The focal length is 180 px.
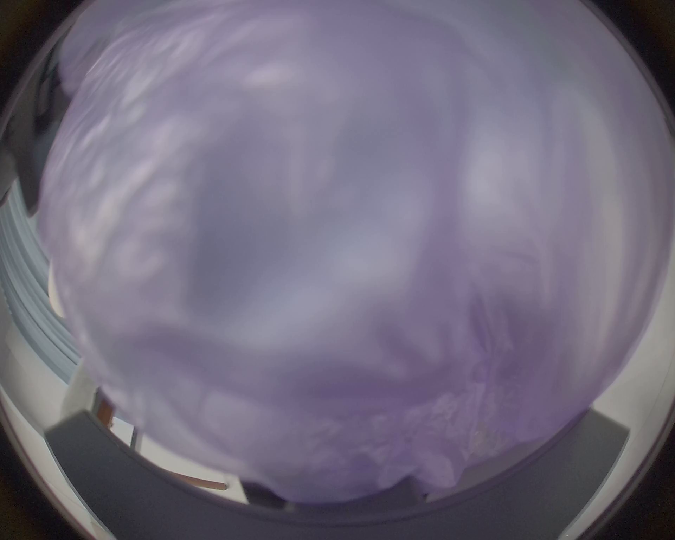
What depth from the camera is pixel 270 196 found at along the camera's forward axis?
0.324 ft

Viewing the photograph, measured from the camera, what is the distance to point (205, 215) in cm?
9.7

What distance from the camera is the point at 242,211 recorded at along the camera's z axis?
0.097 m

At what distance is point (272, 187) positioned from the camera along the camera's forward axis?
0.324 ft

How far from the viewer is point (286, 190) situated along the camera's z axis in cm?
9.8

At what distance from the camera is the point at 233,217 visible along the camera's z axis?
0.097 m

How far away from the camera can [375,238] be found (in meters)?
0.095
